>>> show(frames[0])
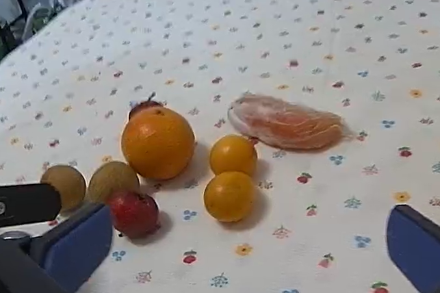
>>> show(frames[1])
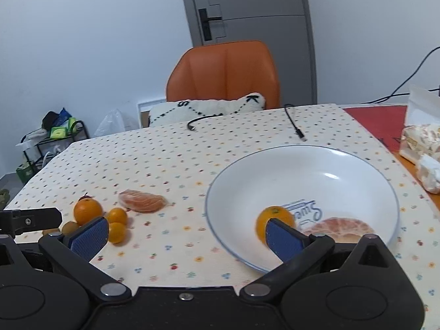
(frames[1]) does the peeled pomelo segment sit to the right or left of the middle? Left.
